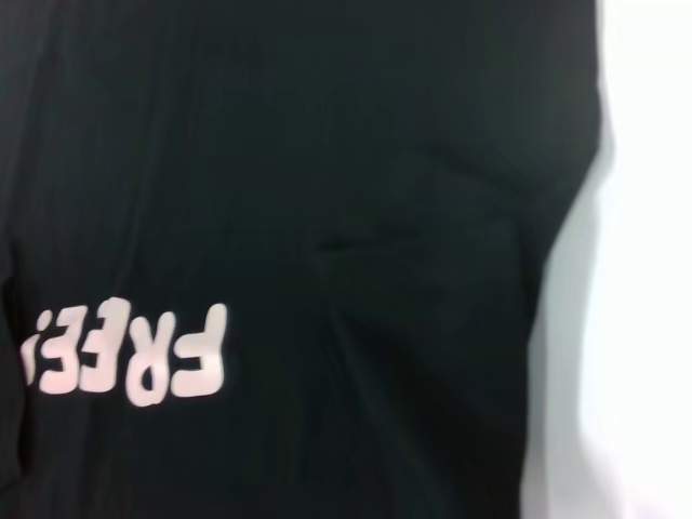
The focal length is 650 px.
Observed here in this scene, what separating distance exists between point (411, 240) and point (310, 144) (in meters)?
0.09

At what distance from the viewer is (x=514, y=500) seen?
231 millimetres

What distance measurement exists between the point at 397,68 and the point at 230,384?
0.572 ft

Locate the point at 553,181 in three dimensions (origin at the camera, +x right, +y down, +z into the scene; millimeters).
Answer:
(79, -32, 261)

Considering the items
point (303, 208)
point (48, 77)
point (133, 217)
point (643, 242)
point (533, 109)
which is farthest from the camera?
point (48, 77)

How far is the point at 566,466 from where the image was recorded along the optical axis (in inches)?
8.90

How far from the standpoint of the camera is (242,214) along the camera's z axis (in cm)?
35.0

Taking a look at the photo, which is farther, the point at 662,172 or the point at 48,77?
the point at 48,77

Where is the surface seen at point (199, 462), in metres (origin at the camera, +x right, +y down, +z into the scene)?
(-0.073, 0.095, 0.312)

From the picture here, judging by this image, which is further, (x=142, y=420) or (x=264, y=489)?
(x=142, y=420)

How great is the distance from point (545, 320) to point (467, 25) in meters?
0.15

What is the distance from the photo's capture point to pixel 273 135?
0.36 metres

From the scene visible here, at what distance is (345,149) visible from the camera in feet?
1.07

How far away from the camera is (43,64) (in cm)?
52.3

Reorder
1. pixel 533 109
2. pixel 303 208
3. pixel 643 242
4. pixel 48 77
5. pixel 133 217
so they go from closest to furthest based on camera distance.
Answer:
pixel 643 242 < pixel 533 109 < pixel 303 208 < pixel 133 217 < pixel 48 77

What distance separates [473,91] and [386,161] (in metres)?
0.05

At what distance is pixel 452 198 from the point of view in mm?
283

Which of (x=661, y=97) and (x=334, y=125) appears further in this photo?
(x=334, y=125)

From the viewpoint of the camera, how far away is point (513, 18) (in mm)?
295

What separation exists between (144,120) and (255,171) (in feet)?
0.38

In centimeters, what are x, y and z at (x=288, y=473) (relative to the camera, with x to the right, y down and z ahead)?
(-2.8, 9.1, 28.3)

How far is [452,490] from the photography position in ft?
0.79

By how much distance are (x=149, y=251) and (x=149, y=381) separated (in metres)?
0.08
